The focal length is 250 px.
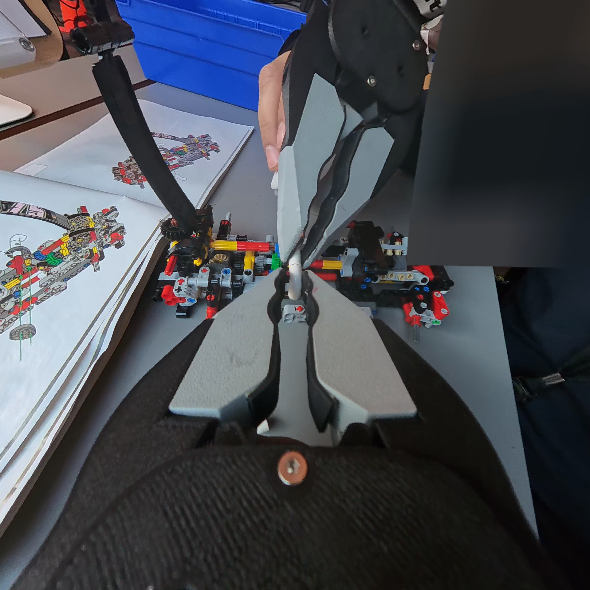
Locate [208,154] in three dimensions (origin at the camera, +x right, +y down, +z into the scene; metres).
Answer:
(-0.114, -0.185, 0.326)

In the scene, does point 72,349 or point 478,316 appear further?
point 478,316

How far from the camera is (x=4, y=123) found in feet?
1.008

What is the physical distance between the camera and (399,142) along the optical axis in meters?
0.162

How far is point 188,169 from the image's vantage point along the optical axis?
0.298 metres

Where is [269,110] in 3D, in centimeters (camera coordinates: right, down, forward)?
(-1.8, -12.9, 17.3)

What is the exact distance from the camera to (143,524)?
0.140 feet

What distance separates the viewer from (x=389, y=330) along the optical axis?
0.090 m

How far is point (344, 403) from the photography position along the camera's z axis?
0.217 ft

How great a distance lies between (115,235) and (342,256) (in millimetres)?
186

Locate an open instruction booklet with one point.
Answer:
(80, 287)

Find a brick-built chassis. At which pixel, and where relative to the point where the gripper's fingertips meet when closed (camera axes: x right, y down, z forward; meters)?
[223,265], offset (-0.057, -0.009, 0.045)

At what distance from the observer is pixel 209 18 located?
0.345m

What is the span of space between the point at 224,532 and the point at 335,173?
0.575 feet

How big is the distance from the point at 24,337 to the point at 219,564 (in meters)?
0.194

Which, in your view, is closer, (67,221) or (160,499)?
(160,499)

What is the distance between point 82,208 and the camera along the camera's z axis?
0.209 meters

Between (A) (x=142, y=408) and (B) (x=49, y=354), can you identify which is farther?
(B) (x=49, y=354)

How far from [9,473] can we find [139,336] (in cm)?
8.6
